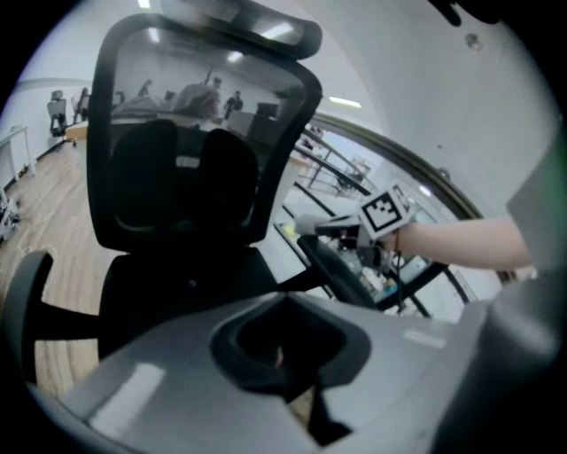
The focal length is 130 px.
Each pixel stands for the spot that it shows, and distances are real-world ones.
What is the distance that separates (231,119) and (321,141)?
5.650ft

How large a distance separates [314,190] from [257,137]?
2696 millimetres

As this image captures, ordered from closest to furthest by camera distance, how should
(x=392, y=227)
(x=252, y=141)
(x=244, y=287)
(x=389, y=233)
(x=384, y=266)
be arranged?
(x=392, y=227) → (x=389, y=233) → (x=384, y=266) → (x=252, y=141) → (x=244, y=287)

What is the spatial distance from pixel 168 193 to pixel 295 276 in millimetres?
371

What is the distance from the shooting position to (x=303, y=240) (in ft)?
1.016

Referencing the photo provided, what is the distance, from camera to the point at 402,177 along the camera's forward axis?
3338 mm

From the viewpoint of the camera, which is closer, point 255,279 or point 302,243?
point 302,243

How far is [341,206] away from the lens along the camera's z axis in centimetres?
324.5

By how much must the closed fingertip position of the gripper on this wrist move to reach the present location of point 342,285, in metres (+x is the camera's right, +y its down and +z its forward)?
(0.104, 0.062, 0.125)

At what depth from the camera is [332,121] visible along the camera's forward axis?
52.2 cm

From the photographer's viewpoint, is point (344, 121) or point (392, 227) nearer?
point (392, 227)

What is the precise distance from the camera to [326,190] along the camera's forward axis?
3011 mm

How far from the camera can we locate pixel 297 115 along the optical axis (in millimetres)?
283

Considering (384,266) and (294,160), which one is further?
(294,160)

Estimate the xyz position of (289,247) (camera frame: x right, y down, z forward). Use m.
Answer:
(0.029, 0.143, 0.894)

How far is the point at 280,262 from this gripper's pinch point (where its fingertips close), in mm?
726

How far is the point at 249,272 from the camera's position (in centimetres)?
39.0

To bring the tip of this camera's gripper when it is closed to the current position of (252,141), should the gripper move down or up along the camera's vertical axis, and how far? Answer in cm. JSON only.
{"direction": "up", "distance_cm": 24.5}

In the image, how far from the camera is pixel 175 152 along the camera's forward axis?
7.43 inches

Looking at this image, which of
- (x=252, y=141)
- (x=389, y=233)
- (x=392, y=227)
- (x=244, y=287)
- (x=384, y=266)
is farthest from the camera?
(x=244, y=287)

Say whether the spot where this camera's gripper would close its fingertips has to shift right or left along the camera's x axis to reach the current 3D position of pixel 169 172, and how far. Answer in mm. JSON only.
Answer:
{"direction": "left", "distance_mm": 231}

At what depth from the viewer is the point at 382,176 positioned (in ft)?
12.589

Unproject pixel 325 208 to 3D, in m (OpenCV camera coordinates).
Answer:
(0.207, -0.092, 0.658)

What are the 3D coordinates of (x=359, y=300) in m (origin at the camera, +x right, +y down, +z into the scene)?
(0.144, 0.143, 0.220)

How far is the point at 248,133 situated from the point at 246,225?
24.0cm

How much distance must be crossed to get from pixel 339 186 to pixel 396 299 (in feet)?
11.053

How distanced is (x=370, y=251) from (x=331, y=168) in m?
0.495
